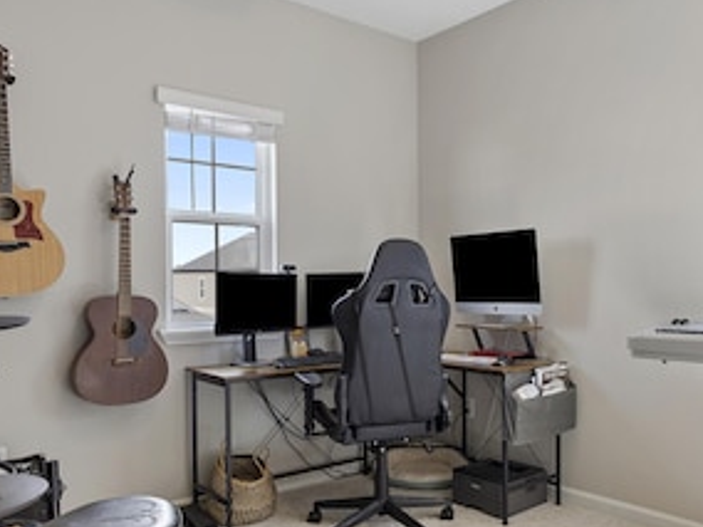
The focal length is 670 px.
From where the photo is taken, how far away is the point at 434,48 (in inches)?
177

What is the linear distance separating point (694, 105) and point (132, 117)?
2.77 meters

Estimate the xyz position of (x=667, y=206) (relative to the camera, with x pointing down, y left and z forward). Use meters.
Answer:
(-0.27, -1.52, 3.01)

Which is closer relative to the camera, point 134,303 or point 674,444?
point 674,444

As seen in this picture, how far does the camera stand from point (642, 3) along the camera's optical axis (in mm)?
3137

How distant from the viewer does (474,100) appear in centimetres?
418

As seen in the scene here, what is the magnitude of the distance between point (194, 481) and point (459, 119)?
104 inches

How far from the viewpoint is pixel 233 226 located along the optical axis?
403 cm

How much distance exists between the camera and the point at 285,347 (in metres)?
3.97

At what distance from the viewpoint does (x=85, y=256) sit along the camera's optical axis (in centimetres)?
350

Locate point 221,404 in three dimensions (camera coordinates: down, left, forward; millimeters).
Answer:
(780, 674, 3844)

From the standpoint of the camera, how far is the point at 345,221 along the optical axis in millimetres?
4338

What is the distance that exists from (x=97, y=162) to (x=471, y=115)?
2129 mm

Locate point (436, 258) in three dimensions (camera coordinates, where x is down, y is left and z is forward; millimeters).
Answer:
(-30, -604, 4481)

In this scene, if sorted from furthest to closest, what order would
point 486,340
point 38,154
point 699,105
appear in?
point 486,340 > point 38,154 > point 699,105

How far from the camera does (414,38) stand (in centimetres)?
460

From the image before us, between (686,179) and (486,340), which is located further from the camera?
(486,340)

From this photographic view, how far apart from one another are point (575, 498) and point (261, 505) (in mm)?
1644

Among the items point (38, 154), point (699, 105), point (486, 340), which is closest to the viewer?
point (699, 105)

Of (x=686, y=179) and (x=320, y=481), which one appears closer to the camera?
(x=686, y=179)

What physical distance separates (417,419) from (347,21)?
8.53 ft

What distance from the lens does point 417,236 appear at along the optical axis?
464cm

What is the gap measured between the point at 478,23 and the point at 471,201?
3.65 ft
